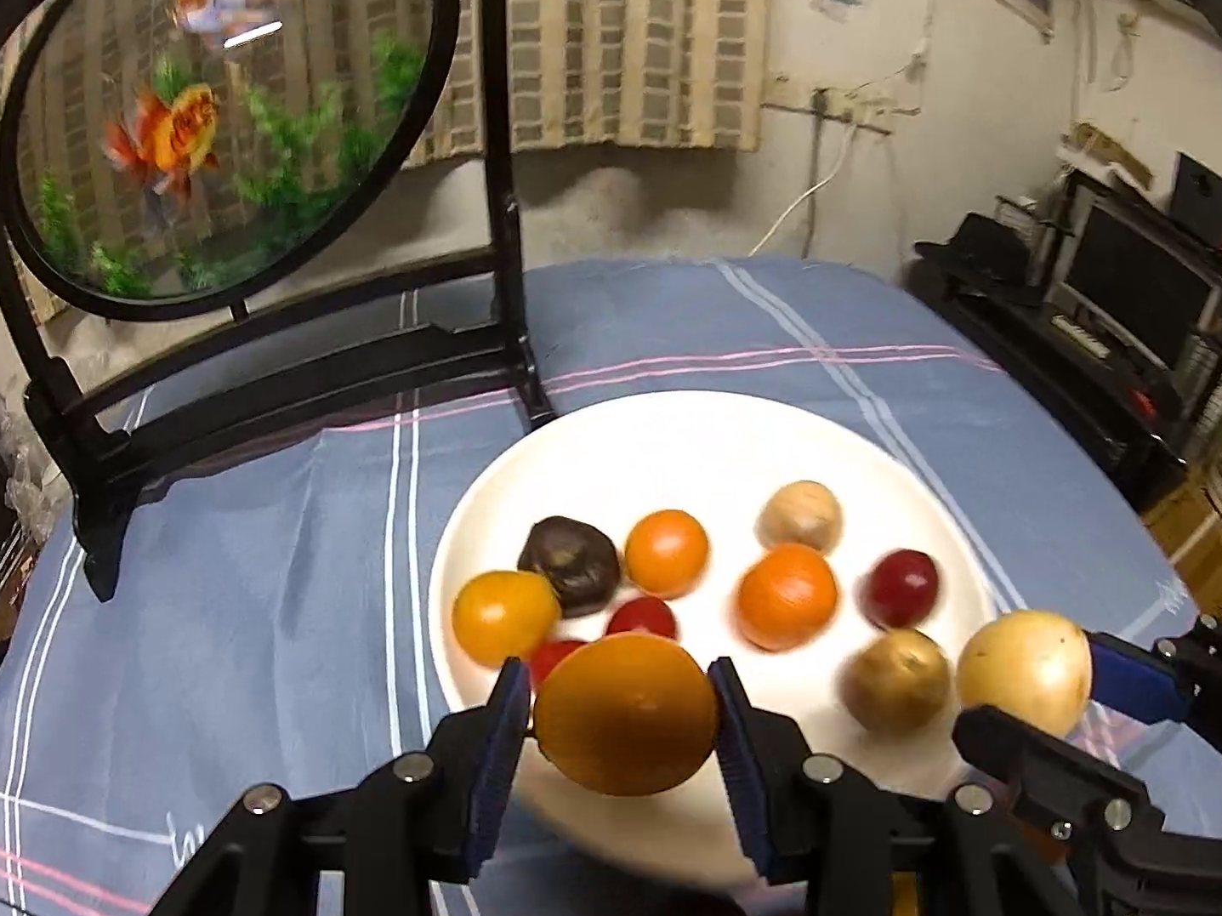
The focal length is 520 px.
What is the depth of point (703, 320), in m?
0.39
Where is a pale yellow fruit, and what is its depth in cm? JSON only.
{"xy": [1023, 673], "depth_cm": 8.8}
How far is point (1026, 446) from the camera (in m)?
0.31
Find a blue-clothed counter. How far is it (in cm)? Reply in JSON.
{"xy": [233, 592], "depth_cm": 22.8}
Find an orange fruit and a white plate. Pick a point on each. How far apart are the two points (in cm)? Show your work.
Orange fruit: pixel (626, 715), depth ≈ 9.5 cm
White plate: pixel (700, 439), depth ≈ 28.9 cm
Difference in the image plane ≈ 9.9 cm
Depth difference = 28.9 - 9.5 = 19.4 cm
Distance = sqrt(difference in the image plane^2 + depth difference^2) = sqrt(9.9^2 + 19.4^2) = 21.8 cm
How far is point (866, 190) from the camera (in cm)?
86.5
